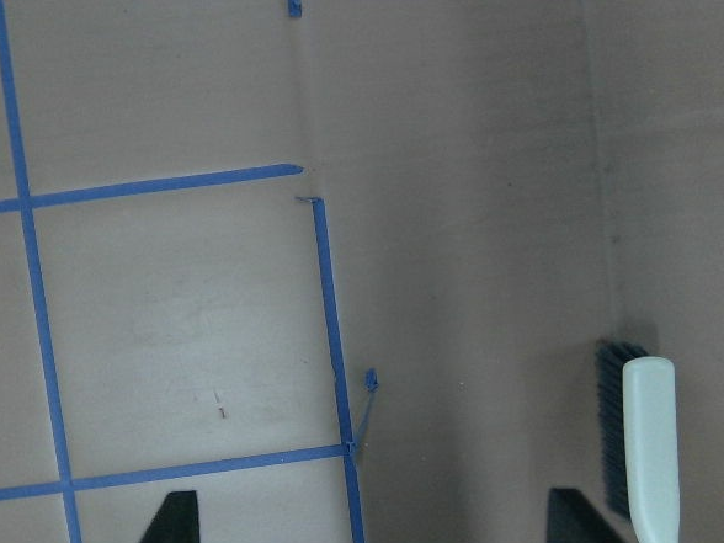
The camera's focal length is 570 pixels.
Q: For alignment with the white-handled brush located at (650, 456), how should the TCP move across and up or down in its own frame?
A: right by 22.5 cm, down by 9.3 cm
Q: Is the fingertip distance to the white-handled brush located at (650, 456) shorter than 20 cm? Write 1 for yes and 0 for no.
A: 0
